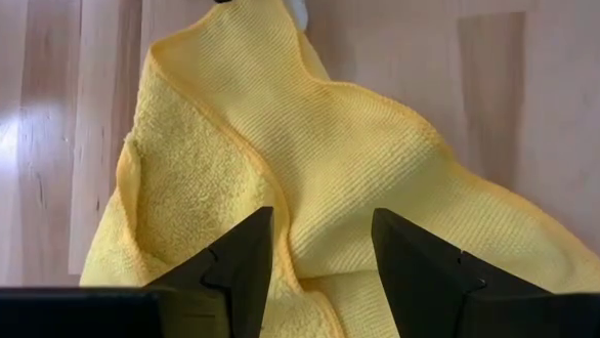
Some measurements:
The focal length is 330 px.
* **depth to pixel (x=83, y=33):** 8 inches.
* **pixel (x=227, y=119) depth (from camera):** 7 inches.
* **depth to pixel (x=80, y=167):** 7 inches.
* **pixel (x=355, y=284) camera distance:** 6 inches.
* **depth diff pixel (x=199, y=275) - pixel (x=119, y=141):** -5 inches.
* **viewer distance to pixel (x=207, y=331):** 2 inches.
